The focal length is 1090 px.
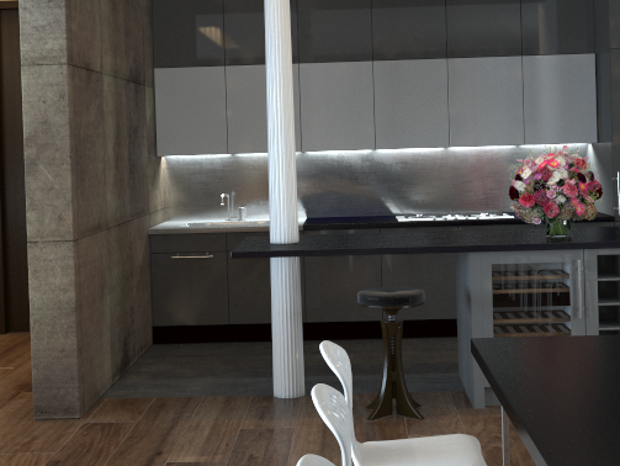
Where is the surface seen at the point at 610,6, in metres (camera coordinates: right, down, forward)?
(2.29, -1.72, 8.25)

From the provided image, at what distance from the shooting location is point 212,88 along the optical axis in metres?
8.82

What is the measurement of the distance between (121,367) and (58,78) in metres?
2.21

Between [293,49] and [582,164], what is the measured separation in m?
3.10

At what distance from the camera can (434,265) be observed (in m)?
8.47

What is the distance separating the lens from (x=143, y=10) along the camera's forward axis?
8497 millimetres

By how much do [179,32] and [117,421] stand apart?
145 inches

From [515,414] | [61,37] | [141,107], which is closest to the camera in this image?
[515,414]

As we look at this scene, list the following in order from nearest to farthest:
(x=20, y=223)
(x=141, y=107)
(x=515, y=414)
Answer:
(x=515, y=414)
(x=141, y=107)
(x=20, y=223)

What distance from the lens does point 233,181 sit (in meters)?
9.26

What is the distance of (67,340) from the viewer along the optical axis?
6.30 m

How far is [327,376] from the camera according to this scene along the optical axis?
727 cm

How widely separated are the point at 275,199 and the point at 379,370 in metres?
1.53

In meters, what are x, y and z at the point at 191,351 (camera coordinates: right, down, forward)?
(-0.89, 0.89, 8.26)

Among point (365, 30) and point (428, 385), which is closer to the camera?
point (428, 385)

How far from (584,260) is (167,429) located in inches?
98.9

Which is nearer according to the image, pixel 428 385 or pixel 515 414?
pixel 515 414

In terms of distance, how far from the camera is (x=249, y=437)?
5.84 m

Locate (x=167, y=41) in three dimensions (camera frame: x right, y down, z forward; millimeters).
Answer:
(-1163, -1558, 8804)

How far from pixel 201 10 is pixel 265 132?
44.1 inches

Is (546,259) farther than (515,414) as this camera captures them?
Yes

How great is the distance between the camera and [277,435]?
230 inches

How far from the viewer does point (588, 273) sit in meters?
6.21
